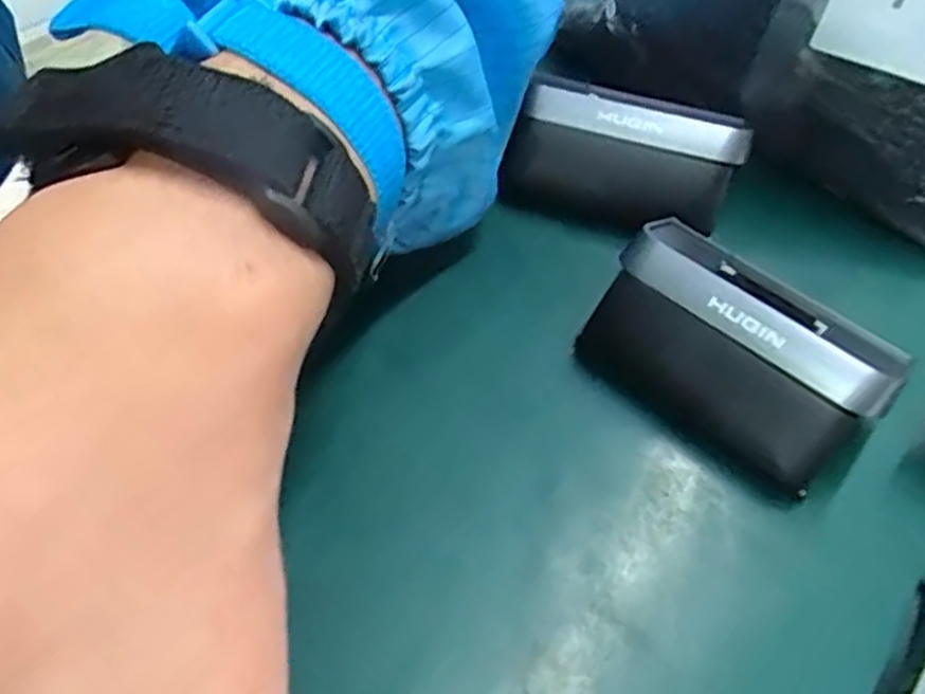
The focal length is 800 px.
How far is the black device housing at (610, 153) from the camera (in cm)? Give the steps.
Edge pixels: (511, 135), (728, 185)
Physical span ≈ 6.9 cm
Apparent span = √((728 - 511)² + (185 - 135)²) = 223 px
Distance from the camera = focal length · physical span / apparent span = 800 · 6.9 / 223 = 24.8 cm
